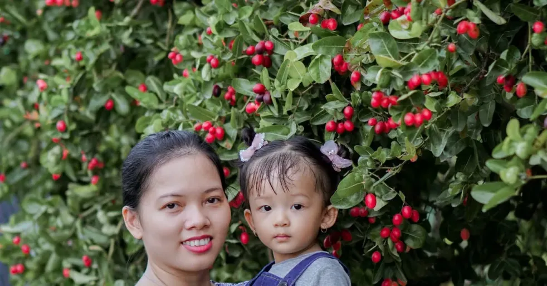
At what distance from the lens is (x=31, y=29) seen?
379 centimetres

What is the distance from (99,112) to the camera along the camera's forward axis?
3242 mm

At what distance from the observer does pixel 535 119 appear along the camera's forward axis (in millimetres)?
1528

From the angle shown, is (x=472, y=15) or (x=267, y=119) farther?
(x=267, y=119)

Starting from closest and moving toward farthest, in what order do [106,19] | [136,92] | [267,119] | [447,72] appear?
[447,72]
[267,119]
[136,92]
[106,19]

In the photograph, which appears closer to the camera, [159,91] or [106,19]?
[159,91]

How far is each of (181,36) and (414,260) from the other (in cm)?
117

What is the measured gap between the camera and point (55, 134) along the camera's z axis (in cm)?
319

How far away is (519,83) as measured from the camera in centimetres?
165

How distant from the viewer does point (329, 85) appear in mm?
2186

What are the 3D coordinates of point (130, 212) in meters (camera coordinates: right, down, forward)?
(-0.39, 0.19, 1.98)

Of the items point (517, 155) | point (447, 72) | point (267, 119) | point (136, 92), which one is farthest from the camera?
point (136, 92)

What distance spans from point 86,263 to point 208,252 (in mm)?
1490

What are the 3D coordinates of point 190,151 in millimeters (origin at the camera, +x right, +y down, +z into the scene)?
(-224, 23, 1951)

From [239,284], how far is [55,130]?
1381mm

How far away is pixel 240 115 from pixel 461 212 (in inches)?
32.6

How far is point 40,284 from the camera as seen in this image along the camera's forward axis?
3.43 metres

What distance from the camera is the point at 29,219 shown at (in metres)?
3.44

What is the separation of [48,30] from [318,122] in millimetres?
2028

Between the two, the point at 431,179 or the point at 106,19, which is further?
the point at 106,19

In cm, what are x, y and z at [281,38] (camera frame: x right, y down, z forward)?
(2, -32, 222)

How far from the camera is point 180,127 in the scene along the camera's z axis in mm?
2416

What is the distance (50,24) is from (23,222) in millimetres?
994
